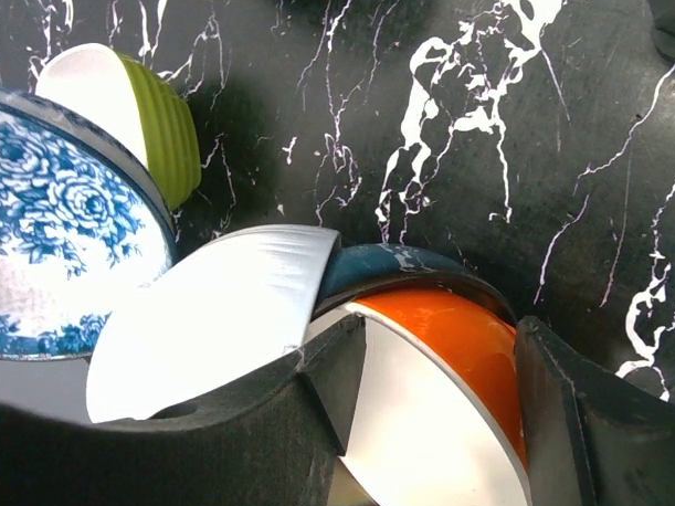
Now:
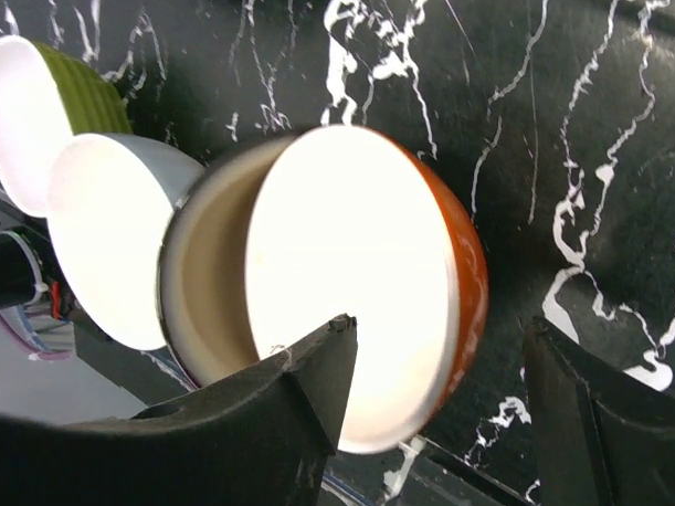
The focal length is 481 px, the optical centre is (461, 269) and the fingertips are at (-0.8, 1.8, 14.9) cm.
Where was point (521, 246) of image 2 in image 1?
[588, 329]
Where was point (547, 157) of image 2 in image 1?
[632, 244]
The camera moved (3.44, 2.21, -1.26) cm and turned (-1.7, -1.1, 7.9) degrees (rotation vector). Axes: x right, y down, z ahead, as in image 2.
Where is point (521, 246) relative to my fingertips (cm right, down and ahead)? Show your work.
Match in image 1: (588, 329)
Lens distortion: small
Corrected for the turn = (588, 329) rotated by (1.7, 1.1, -7.9) degrees = (604, 296)
Shift in x = 604 - 521 = 83 px
Pixels from centre = 604 - 461 = 143 px
Depth = (focal length * move right - pixels from centre * move ahead) / shift = (481 * 3.44 - 143 * (-1.26)) / 83 = (1654.64 - (-180.18)) / 83 = 1834.82 / 83 = 22.1 cm
Right of the camera = (x - centre x) * depth / focal length = (521 - 461) * 22.1 / 481 = 2.8 cm
Down from the camera = (y - centre y) * depth / focal length = (246 - 269) * 22.1 / 481 = -1.1 cm
From the fingertips = (right, down, depth) - fingertips = (2.8, -1.1, 22.1) - (-0.8, 1.8, 14.9) = (3.6, -2.9, 7.2) cm
Between the fingers? no
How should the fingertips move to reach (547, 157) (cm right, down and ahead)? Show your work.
Match in image 1: (632, 244)
Lens distortion: small
Corrected for the turn = (632, 244) rotated by (1.7, 1.1, -7.9) degrees = (637, 205)
Shift in x = 637 - 547 = 90 px
Pixels from centre = 637 - 461 = 176 px
Depth = (focal length * move right - pixels from centre * move ahead) / shift = (481 * 3.44 - 176 * (-1.26)) / 90 = (1654.64 - (-221.76)) / 90 = 1876.4 / 90 = 20.8 cm
Right of the camera = (x - centre x) * depth / focal length = (547 - 461) * 20.8 / 481 = 3.7 cm
Down from the camera = (y - centre y) * depth / focal length = (157 - 269) * 20.8 / 481 = -4.8 cm
From the fingertips = (right, down, depth) - fingertips = (3.7, -4.8, 20.8) - (-0.8, 1.8, 14.9) = (4.5, -6.6, 5.9) cm
Between the fingers? no
